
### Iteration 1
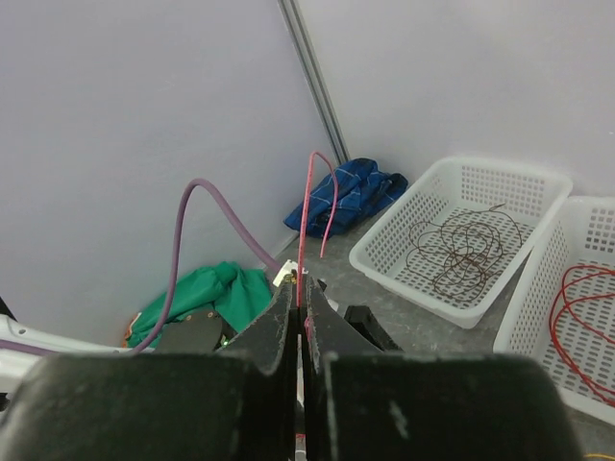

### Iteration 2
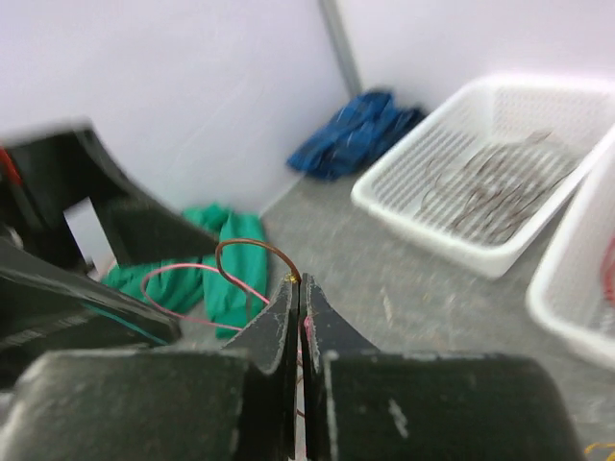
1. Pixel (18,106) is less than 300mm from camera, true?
no
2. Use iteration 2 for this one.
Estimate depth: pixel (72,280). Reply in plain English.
Pixel (72,280) sits about 159mm away.
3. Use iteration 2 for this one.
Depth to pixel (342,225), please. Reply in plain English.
That's 695mm.
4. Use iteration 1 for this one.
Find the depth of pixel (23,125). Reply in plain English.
About 602mm.
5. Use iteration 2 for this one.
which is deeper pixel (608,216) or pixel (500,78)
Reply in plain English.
The farther one is pixel (500,78).
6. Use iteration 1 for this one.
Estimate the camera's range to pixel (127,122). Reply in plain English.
The depth is 699mm.
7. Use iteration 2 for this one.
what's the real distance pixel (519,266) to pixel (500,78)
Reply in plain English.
They're about 340mm apart.
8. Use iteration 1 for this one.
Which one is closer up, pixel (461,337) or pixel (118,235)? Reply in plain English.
That's pixel (461,337).
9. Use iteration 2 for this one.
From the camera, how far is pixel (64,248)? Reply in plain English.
The camera is 231mm from pixel (64,248).
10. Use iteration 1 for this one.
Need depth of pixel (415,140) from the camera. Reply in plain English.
That's 853mm.
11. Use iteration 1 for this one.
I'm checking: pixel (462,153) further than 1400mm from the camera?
no
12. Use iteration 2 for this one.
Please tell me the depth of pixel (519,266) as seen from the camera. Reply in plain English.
Pixel (519,266) sits about 505mm away.
